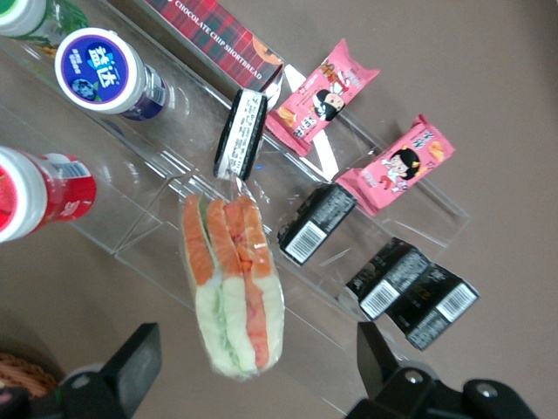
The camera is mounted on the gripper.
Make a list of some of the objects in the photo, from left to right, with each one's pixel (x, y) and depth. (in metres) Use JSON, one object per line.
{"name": "brown wicker basket", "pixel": [14, 371], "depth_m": 0.363}
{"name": "white and red bottle", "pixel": [36, 192], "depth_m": 0.183}
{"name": "clear plastic tray", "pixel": [142, 169], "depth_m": 0.398}
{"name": "red plaid cookie box", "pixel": [207, 24], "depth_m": 0.283}
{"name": "wrapped sandwich", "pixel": [235, 284], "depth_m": 0.165}
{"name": "black small box", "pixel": [329, 204], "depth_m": 0.279}
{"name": "pink snack package", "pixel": [330, 87], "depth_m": 0.341}
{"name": "black small box", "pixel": [398, 264], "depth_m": 0.290}
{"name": "pink snack package", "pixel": [422, 149], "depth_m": 0.356}
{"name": "black small box", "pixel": [439, 297], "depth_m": 0.299}

